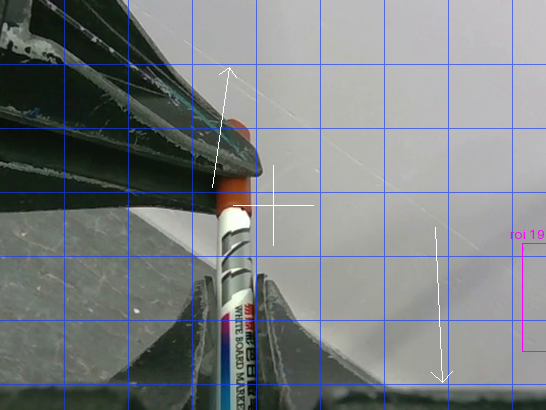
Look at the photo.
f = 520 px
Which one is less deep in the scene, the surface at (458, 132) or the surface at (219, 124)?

The surface at (219, 124)

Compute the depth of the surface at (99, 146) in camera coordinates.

5.9 in

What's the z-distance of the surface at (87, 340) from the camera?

20.7 in

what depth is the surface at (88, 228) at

25.5 in

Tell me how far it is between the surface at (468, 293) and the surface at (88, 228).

19.5 in

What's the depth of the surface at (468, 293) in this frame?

26.9 in

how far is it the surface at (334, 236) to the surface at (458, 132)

7.9 in

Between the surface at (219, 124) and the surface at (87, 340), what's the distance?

17.1 in

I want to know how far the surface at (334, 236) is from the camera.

27.5 in

